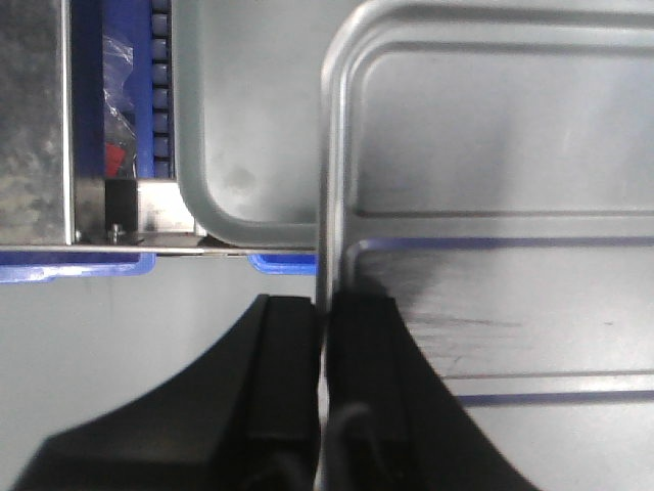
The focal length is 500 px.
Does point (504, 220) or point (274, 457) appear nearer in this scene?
point (274, 457)

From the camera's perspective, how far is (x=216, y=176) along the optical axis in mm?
250

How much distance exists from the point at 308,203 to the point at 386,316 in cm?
15.0

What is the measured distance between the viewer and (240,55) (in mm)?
250

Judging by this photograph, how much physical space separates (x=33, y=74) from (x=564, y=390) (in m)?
0.23

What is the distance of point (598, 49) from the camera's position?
12.5cm

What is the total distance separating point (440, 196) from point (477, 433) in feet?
0.20

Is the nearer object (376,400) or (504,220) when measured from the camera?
(376,400)

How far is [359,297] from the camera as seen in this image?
0.12 meters

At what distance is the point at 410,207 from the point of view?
120 mm

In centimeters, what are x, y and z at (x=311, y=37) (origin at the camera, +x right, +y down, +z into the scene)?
(-0.2, -9.2, 25.2)

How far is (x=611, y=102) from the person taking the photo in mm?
128

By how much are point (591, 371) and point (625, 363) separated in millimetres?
10

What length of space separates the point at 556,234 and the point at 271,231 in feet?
0.48

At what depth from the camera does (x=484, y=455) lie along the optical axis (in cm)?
6.7

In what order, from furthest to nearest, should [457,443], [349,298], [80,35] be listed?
[80,35] > [349,298] > [457,443]

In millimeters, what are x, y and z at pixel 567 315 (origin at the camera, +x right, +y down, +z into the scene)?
(65, 24, 133)

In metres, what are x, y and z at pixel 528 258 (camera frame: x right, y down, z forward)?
(0.053, 0.009, 0.128)

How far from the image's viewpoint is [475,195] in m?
0.12

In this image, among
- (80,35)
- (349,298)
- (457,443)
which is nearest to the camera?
(457,443)

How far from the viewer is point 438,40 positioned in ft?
0.39

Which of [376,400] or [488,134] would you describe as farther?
[488,134]

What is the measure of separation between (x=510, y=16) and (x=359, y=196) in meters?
0.06
